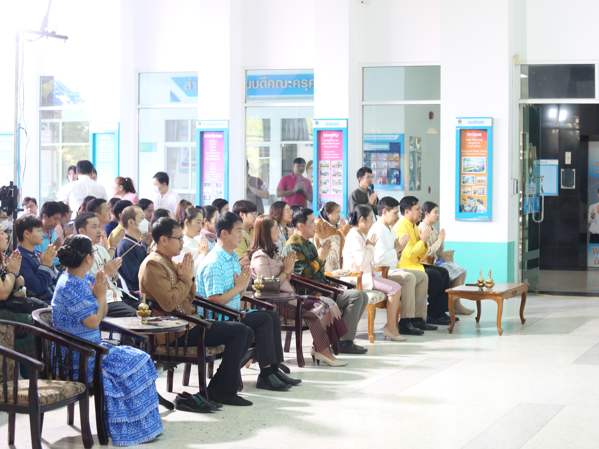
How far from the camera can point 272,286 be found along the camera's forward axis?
232 inches

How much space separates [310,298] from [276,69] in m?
6.08

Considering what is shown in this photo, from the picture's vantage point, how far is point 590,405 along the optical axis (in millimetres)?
4817

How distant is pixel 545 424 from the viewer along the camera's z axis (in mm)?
4425

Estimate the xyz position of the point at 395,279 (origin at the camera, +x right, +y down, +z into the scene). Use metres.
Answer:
(0.98, 0.56, 7.53)

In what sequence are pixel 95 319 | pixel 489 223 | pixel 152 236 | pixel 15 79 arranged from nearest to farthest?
pixel 95 319
pixel 152 236
pixel 15 79
pixel 489 223

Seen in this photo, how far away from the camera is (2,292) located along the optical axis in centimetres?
481

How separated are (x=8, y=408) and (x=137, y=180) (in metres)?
8.79

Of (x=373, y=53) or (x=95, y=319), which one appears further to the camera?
(x=373, y=53)

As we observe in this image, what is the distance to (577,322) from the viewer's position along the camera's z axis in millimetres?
8145

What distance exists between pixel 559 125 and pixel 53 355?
1223cm

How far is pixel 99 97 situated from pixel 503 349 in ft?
26.1

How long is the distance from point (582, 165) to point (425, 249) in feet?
25.7

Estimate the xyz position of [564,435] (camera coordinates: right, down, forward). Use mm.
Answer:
(1500, 1196, 4194)

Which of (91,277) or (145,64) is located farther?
(145,64)

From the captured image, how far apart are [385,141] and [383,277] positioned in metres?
4.15

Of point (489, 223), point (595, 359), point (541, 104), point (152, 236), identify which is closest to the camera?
point (152, 236)

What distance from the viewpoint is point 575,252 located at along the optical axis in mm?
14432

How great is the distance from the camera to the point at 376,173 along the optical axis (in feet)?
36.9

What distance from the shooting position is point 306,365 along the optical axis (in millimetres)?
6129

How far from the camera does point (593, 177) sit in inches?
566

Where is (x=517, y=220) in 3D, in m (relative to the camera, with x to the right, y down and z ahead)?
(3.12, -0.06, 10.62)

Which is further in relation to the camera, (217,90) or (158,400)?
(217,90)
